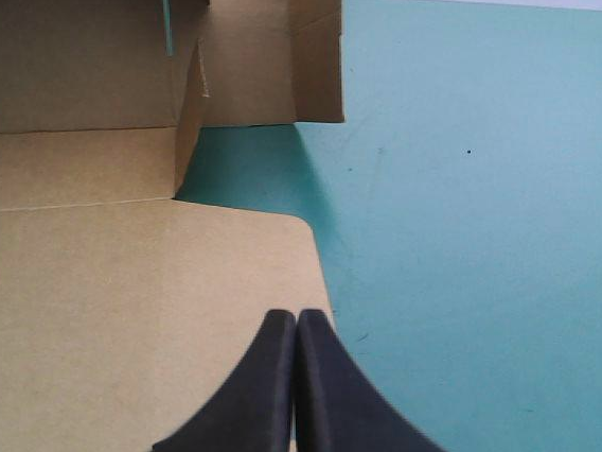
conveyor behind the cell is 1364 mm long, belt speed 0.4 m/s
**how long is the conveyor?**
The conveyor is 1364 mm long.

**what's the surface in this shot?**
A plain blue-green surface

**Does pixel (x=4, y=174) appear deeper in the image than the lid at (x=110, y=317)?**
yep

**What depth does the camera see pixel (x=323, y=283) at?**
about 32.9 cm

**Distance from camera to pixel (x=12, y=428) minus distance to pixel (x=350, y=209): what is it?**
about -12.6 cm

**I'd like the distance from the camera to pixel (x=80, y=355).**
about 28.6 cm

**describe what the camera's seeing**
An open brown cardboard box with its flaps out sits on a blue-green surface, with a dark pointed gripper at the bottom edge.

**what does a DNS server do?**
Translates domain names into IP addresses

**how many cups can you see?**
There are zero cups in view.

